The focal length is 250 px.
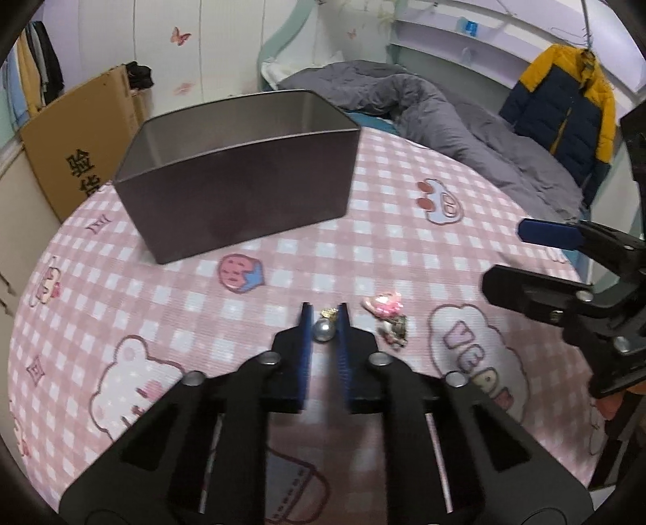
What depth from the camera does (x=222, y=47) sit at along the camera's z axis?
3.391 feet

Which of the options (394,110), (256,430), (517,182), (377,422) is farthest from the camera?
(394,110)

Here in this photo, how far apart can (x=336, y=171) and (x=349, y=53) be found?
2001 mm

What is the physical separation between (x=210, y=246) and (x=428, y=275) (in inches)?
5.60

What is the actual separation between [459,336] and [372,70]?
161.7 cm

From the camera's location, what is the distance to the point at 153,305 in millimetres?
121

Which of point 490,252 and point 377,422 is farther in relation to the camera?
point 490,252

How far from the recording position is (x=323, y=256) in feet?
0.513

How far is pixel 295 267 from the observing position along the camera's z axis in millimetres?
149

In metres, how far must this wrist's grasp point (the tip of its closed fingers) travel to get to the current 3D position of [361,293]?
0.026

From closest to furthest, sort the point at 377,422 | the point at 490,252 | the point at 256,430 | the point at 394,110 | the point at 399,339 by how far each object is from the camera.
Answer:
the point at 256,430 < the point at 377,422 < the point at 399,339 < the point at 490,252 < the point at 394,110

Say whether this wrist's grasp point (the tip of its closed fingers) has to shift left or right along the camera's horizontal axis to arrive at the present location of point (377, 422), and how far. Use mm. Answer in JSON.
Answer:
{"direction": "right", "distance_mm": 25}

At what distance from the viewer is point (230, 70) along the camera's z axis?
1.189 meters

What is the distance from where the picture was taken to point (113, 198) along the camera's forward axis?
0.578ft

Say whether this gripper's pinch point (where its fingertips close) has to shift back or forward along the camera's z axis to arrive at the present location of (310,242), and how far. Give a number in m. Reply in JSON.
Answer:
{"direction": "forward", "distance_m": 0.032}

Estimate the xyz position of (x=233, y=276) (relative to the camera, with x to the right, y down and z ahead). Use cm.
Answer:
(-5.4, 1.6, 14.1)

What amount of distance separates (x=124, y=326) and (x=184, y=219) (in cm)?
7.7

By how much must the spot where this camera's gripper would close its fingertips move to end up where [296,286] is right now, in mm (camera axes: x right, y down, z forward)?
(-16, -14, 11)

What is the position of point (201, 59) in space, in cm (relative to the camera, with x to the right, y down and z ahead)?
(-73.7, -113.5, 102.3)

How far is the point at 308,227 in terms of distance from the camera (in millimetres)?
172

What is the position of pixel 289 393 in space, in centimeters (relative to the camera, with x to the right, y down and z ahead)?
(-1.1, 4.5, 6.7)

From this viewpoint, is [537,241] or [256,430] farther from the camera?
[537,241]

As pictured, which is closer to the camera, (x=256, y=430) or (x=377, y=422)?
(x=256, y=430)

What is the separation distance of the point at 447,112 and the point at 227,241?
910 millimetres

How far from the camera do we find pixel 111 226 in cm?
15.5

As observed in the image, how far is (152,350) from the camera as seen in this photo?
0.104 m

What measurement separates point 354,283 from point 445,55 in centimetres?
199.0
